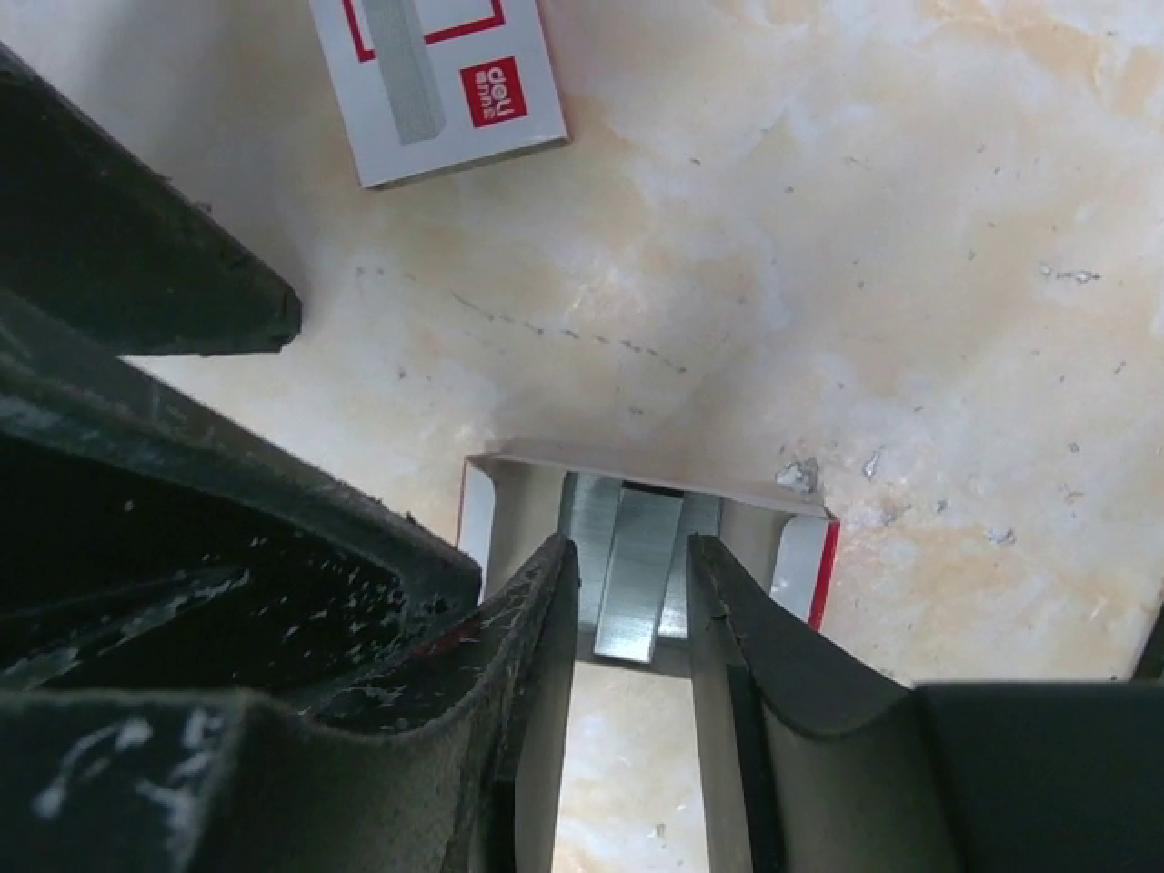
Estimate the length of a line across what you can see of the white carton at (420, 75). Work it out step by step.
Physical size ≈ 3.8 cm
Edge pixels: (338, 95), (546, 46)
Apparent size = √((546 - 338)² + (95 - 46)²) = 214 px
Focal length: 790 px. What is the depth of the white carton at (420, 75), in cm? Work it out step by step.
Distance from the camera = focal length · physical size / apparent size = 790 · 3.8 / 214 = 14.0 cm
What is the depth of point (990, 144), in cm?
14.4
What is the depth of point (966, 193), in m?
0.147
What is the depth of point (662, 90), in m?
0.145
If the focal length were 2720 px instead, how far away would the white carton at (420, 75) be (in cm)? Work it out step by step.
Distance from the camera = focal length · physical size / apparent size = 2720 · 3.8 / 214 = 48.3 cm
